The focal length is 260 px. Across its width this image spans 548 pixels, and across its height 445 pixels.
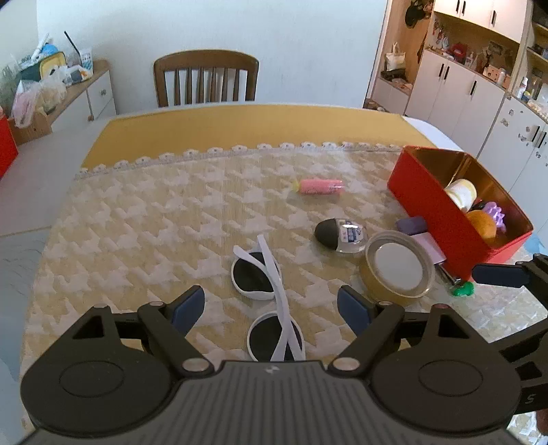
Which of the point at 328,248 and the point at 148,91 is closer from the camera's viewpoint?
the point at 328,248

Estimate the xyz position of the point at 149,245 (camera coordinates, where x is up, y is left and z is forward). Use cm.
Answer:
(-1.7, 11.9, 23.0)

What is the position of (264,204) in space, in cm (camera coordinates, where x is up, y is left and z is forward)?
(2.7, 0.8, 28.4)

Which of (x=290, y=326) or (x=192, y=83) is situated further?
(x=192, y=83)

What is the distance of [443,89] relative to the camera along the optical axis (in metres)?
1.717

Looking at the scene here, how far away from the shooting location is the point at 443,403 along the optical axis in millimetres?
37

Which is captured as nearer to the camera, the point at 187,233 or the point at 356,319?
the point at 356,319

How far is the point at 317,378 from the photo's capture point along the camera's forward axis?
0.054 metres

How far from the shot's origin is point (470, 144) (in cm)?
162.3

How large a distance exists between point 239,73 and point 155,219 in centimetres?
88.6

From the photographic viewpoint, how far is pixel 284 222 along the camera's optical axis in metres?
0.268

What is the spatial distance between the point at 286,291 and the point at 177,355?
15.7 centimetres

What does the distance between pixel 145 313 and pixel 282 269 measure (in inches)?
6.09

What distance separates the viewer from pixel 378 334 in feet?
0.241

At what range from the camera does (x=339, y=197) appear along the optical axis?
12.06 inches

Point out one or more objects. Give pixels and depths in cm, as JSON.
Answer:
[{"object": "desk", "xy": [144, 219], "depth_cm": 25.1}]

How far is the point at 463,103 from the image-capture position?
5.094ft

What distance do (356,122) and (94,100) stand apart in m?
0.855
